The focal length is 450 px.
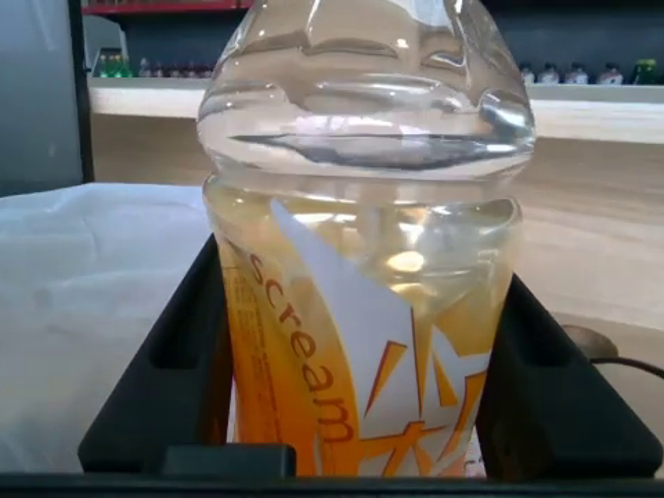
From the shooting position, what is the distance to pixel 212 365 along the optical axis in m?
0.081

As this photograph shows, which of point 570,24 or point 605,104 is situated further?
point 570,24

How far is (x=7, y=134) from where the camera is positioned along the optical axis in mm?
313

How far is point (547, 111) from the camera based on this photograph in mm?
241

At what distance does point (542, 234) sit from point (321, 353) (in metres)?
0.342

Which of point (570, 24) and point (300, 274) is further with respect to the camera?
point (570, 24)

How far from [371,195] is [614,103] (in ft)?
0.706

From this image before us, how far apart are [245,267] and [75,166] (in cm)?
29.6

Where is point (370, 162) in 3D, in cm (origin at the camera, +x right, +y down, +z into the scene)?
(0.6, -1.4, 7.5)

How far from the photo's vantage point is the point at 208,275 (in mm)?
104

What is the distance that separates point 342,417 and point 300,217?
0.036m

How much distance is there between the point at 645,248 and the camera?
1.157 ft

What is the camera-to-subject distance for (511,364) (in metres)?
0.082

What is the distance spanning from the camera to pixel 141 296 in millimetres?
190

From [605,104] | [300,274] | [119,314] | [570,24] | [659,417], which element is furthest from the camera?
[570,24]

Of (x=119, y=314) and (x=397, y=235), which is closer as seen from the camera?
(x=397, y=235)

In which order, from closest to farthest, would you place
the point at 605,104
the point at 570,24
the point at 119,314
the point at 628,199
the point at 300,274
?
the point at 300,274, the point at 119,314, the point at 605,104, the point at 628,199, the point at 570,24

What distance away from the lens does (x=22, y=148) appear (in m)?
0.314

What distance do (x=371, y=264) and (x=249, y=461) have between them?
3.4 cm

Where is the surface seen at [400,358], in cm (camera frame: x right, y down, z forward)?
(1.1, 1.8, 7.6)

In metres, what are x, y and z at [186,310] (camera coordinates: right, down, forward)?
(-0.030, 0.013, 0.093)

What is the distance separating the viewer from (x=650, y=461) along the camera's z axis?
6.6cm

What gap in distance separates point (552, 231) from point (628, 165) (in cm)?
6.9
